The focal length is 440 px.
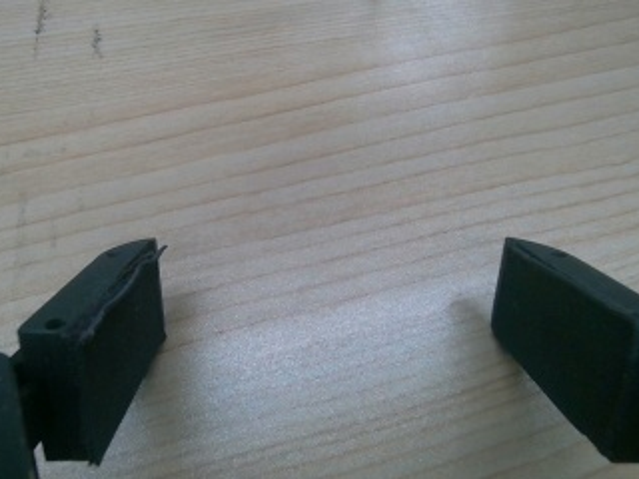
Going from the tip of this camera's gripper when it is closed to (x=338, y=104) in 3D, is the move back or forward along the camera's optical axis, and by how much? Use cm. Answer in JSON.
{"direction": "forward", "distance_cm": 2.5}

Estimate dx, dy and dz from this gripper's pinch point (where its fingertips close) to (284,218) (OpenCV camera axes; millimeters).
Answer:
(-9, -13, 5)

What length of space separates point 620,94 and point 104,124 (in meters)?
0.164

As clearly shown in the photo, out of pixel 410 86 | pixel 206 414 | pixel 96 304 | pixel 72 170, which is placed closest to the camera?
pixel 96 304

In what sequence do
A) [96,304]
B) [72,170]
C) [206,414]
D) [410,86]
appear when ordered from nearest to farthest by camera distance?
1. [96,304]
2. [206,414]
3. [72,170]
4. [410,86]

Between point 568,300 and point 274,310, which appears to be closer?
point 568,300

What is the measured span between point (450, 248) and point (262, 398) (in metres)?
0.062

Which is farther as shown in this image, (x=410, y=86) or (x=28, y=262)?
(x=410, y=86)

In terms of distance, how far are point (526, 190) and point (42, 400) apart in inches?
4.92

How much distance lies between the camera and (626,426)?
0.219 feet

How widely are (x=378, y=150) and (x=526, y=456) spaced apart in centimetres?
8.5

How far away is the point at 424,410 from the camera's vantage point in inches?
3.94

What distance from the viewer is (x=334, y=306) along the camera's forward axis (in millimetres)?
109

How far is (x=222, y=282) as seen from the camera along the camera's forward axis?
11.0cm

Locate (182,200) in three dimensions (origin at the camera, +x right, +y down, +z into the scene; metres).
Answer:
(-0.039, -0.011, 0.120)

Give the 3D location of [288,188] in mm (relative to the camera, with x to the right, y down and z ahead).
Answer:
(-9, -14, 123)

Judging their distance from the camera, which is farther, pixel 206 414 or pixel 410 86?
pixel 410 86

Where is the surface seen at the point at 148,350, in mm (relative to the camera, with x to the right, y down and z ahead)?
(-35, 23, 86)

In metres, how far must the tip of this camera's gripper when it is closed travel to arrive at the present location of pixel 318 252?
0.004

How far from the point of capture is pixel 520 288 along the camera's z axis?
0.283ft

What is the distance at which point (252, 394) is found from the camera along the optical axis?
9.9 cm

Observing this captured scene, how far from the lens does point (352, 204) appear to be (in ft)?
0.401

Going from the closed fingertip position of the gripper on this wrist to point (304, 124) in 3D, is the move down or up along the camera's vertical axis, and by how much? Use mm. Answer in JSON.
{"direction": "up", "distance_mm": 43}

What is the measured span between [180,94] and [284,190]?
0.051 metres

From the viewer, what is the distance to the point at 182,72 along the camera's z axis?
0.467 feet

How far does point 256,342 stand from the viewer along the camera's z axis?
0.341 ft

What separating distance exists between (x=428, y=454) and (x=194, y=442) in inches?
2.02
